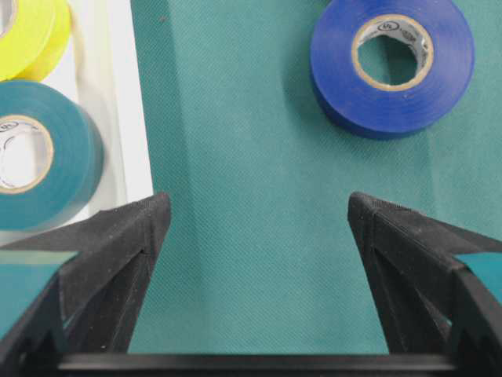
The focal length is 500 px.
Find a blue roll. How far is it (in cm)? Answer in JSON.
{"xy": [372, 109], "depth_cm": 22.6}
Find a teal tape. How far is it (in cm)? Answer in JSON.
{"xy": [485, 265], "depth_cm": 9.4}
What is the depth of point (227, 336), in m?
0.23
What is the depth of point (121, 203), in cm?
24.3
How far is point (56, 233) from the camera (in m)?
0.12
